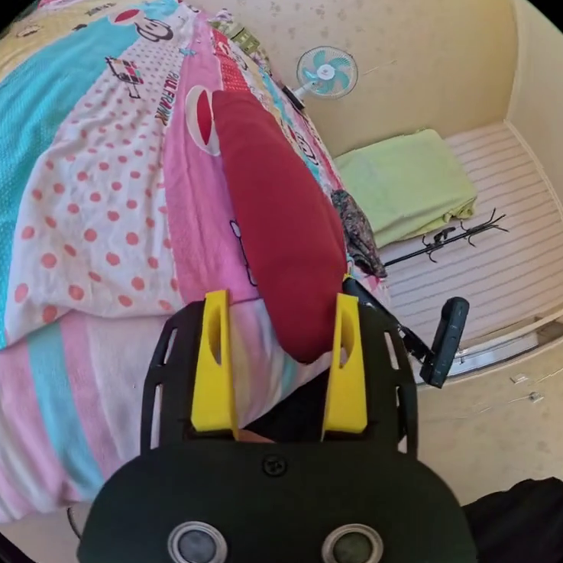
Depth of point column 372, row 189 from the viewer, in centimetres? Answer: 225.5 centimetres.
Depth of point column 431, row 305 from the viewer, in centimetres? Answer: 242.3 centimetres.
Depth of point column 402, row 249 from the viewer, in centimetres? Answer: 247.9 centimetres.
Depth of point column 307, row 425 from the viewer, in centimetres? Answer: 32.6 centimetres.
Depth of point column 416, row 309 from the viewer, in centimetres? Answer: 254.4 centimetres.
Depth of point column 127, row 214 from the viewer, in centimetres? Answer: 15.5 centimetres.
